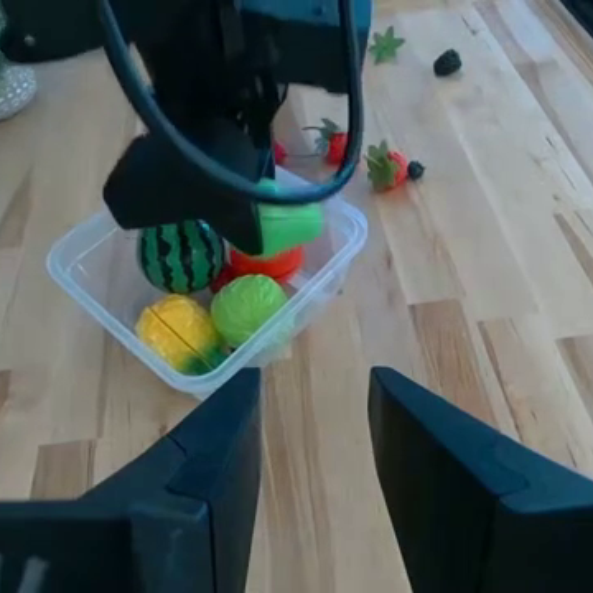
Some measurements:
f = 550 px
Of left or right, which half of the picture lacks the striped watermelon? Answer: right
Suppose you trimmed away the left half of the picture. Would most of the striped watermelon remain? Answer: no
